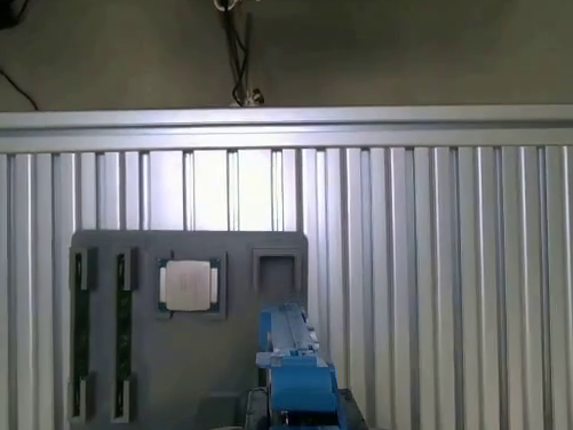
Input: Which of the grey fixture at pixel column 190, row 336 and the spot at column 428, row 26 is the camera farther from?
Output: The spot at column 428, row 26 sits farther back.
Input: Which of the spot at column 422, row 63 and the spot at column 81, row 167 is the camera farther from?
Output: The spot at column 422, row 63 sits farther back.
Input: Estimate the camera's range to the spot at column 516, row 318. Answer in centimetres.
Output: I'd estimate 40.8 centimetres.
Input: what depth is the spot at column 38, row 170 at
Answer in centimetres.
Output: The spot at column 38, row 170 sits about 38.9 centimetres away.
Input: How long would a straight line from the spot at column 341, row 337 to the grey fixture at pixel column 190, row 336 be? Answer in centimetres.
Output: They're about 13.2 centimetres apart.
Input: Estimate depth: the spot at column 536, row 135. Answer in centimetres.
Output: It's roughly 42.1 centimetres from the lens.
